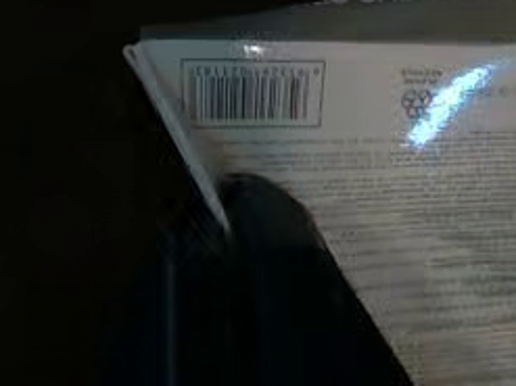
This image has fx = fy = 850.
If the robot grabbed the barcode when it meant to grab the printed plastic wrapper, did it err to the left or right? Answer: left
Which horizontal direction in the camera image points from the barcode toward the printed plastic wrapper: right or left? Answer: right
